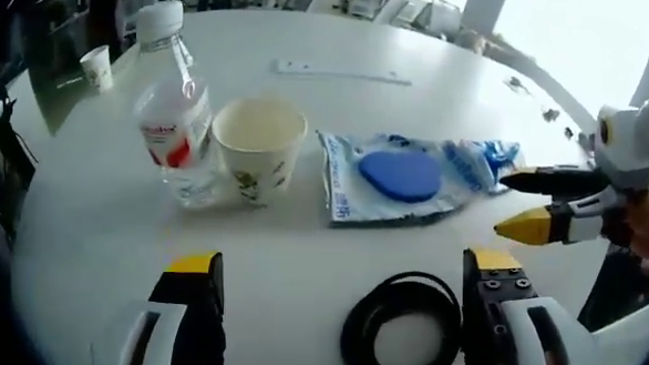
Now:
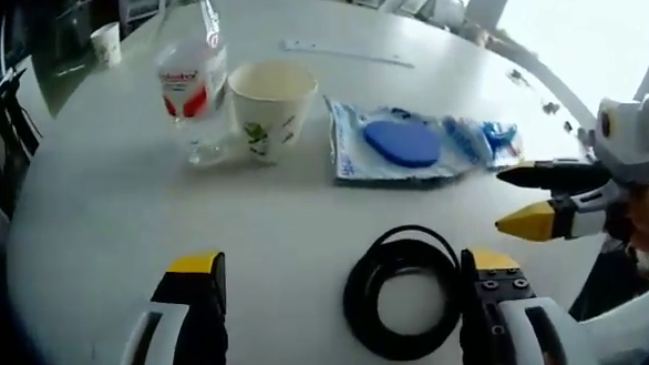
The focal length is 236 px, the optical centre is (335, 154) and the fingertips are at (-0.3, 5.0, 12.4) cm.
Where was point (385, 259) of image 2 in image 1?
[385, 300]
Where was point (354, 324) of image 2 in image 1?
[351, 364]
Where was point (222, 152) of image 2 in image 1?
[213, 195]
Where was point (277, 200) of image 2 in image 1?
[271, 245]
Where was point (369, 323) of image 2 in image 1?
[366, 363]
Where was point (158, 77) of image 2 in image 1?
[139, 128]
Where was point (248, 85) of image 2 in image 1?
[234, 131]
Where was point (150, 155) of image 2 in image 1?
[142, 193]
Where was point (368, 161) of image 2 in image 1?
[364, 199]
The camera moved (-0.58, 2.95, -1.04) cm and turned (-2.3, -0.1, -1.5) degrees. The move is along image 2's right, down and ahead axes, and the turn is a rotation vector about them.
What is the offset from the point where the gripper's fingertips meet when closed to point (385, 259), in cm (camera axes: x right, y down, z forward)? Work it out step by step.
In image 1: (385, 300)
Lens distortion: too large to triangulate
Estimated depth ≈ 17.8 cm
Right of the camera ≈ 4.2 cm
Down from the camera ≈ 8.6 cm
From the fingertips = (right, down, depth) - fingertips = (4.2, 8.6, 17.8) - (-0.3, 5.0, 12.4) = (4.5, 3.6, 5.4) cm
Between the fingers? no
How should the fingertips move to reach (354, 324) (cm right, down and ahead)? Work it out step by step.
In image 1: (351, 364)
Lens distortion: too large to triangulate
Estimated depth ≈ 14.0 cm
Right of the camera ≈ 1.4 cm
Down from the camera ≈ 12.4 cm
From the fingertips = (right, down, depth) - fingertips = (1.4, 12.4, 14.0) - (-0.3, 5.0, 12.4) = (1.7, 7.4, 1.6) cm
Between the fingers? no
